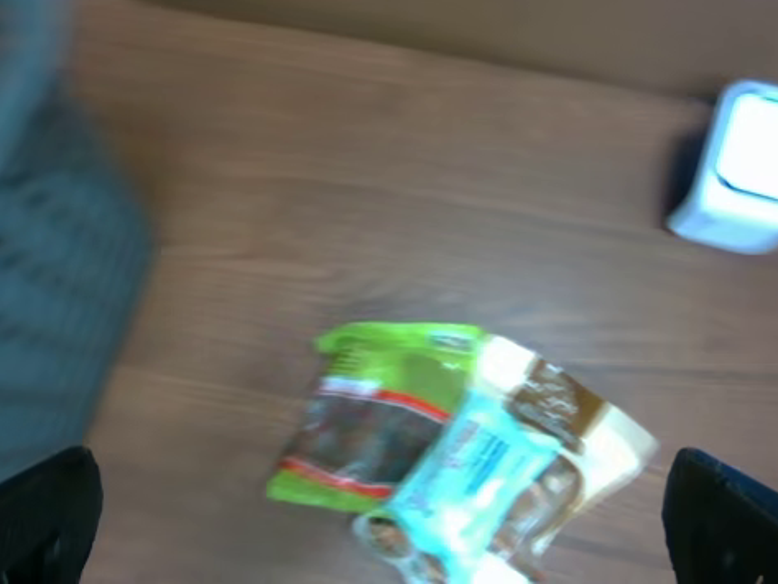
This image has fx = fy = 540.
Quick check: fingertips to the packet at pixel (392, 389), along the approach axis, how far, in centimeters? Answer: 27.9 centimeters
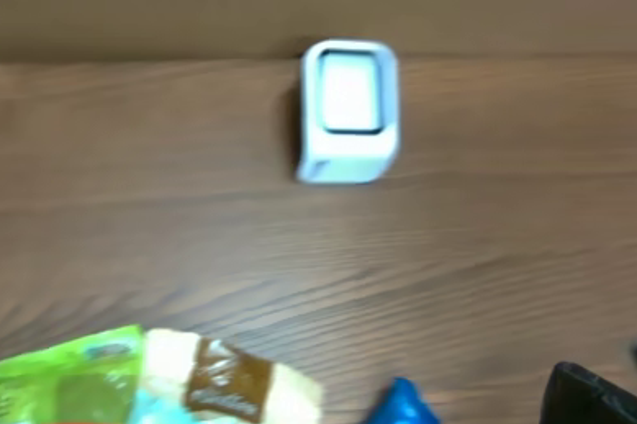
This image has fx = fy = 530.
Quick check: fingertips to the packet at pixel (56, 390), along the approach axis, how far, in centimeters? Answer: 22.7 centimeters
